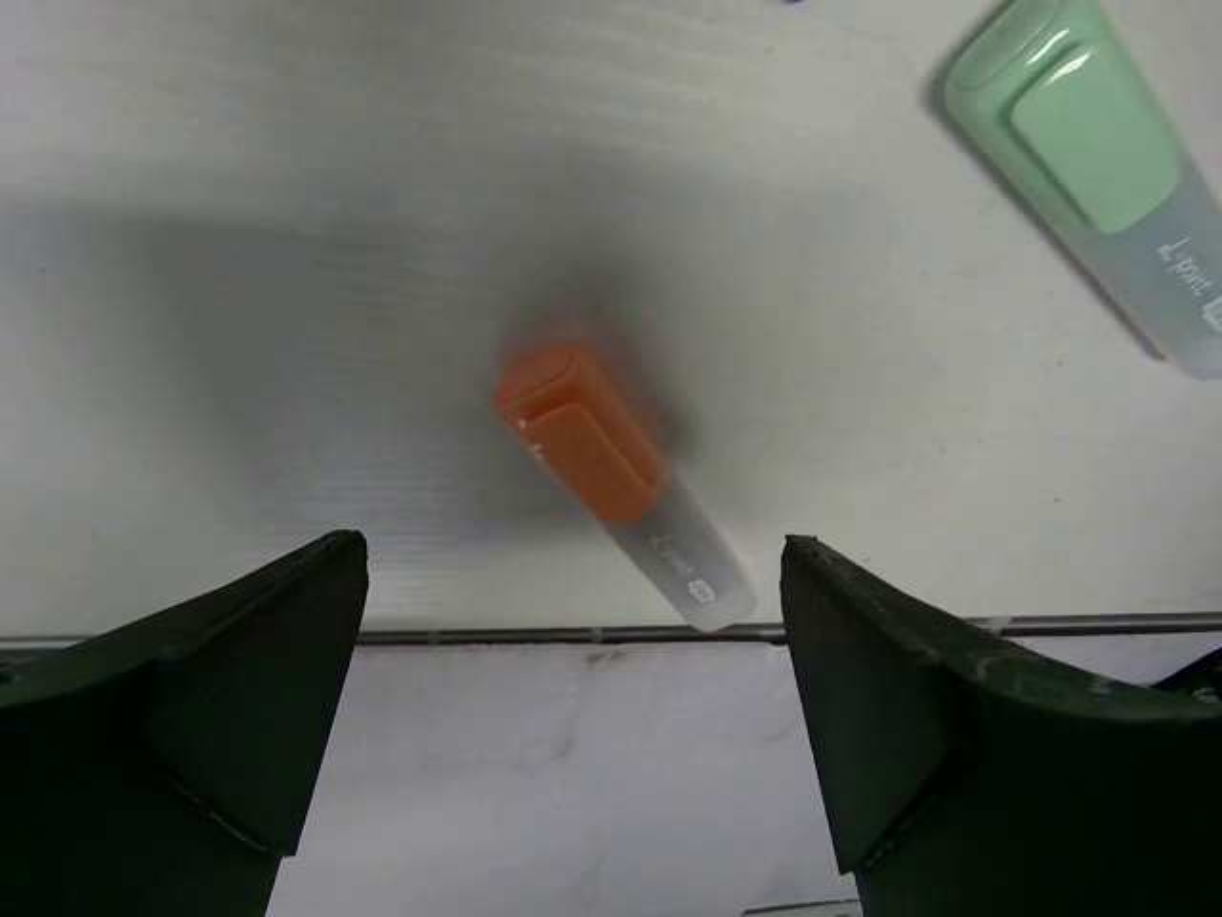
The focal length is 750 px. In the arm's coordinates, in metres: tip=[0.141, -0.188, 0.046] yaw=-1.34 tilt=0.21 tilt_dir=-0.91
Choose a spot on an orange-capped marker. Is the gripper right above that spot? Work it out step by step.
Orange-capped marker: pixel (608, 478)
Going straight down, the gripper lands at: (554, 476)
Offset right in the image ≈ 0.012 m
Offset up in the image ≈ -0.002 m
Image right, in the arm's axes = (cos(yaw), sin(yaw)) = (cos(-1.34), sin(-1.34)) = (0.229, -0.973)
Image up, in the arm's axes = (-sin(yaw), cos(yaw)) = (0.973, 0.229)
Move = offset right × image right + offset up × image up = 0.012 × (0.229, -0.973) + (-0.002) × (0.973, 0.229) = (0.001, -0.012) m
Goal = tip + move = (0.141, -0.188) + (0.001, -0.012) = (0.142, -0.200) m
Length of the move = √(0.001² + (-0.012)²) = 0.012 m
Lined up (within 0.02 m)? 0.012 < 0.02, so yes
